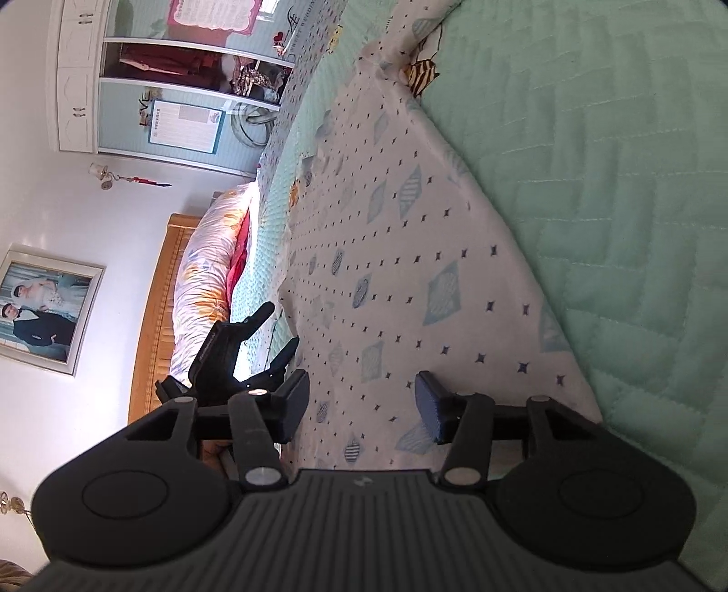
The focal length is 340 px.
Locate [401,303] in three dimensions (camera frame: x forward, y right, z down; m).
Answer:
(0.192, 0.020, 0.004)

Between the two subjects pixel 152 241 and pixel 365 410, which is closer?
pixel 365 410

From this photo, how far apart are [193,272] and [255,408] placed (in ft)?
4.976

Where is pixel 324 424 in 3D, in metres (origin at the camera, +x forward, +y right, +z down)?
(0.279, -0.036, 0.110)

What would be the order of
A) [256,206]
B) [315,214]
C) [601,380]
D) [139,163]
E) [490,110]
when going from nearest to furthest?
[601,380]
[490,110]
[315,214]
[256,206]
[139,163]

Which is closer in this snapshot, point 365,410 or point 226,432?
point 226,432

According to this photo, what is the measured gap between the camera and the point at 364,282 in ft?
0.797

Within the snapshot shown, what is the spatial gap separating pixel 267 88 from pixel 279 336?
94.59 inches

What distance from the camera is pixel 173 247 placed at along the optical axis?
1.867 m

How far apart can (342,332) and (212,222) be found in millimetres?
1596

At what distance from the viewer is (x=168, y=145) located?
90.20 inches

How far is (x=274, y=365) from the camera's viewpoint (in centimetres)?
39.4

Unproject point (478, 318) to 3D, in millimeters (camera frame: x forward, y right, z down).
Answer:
(132, 45, 9)

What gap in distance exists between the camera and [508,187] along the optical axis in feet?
0.420

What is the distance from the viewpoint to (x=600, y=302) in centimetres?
8.4

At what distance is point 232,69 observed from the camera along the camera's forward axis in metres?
2.078

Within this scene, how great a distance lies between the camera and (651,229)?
0.069 meters

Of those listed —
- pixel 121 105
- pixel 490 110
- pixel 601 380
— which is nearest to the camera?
pixel 601 380

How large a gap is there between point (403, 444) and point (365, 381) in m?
0.063

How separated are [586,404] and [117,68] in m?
3.099

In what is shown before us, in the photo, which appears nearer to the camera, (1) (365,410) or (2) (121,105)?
(1) (365,410)

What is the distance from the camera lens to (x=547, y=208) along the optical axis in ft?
0.355

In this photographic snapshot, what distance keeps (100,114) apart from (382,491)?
127.27 inches
